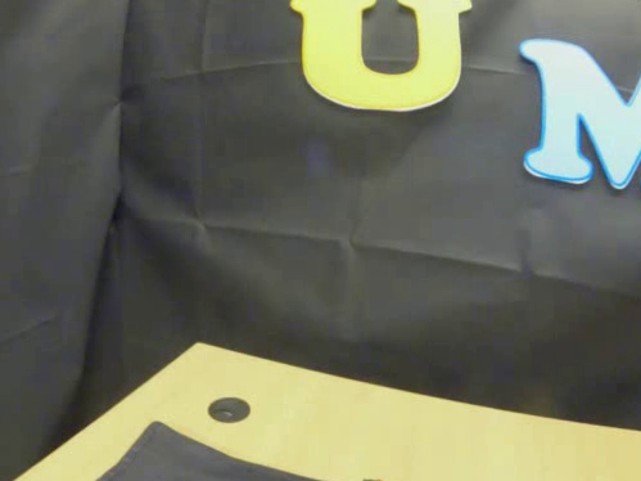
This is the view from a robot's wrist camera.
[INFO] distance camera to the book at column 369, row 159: Not found.
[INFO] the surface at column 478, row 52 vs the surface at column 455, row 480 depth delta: 0.276 m.
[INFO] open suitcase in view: N.
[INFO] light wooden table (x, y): column 473, row 446
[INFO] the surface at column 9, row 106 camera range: 0.779 m.
